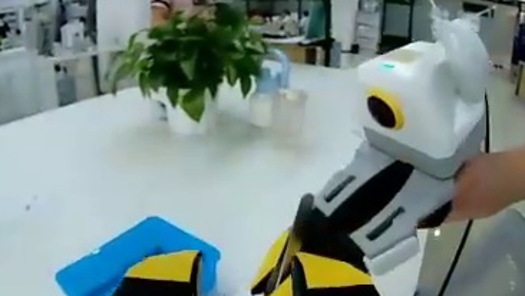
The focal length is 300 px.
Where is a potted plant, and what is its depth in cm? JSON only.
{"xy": [181, 59], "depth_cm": 63.8}
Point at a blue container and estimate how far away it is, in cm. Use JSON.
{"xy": [88, 279], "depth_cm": 28.5}
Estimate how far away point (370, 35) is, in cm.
575.4
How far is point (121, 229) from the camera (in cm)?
41.9
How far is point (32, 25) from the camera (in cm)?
253.8
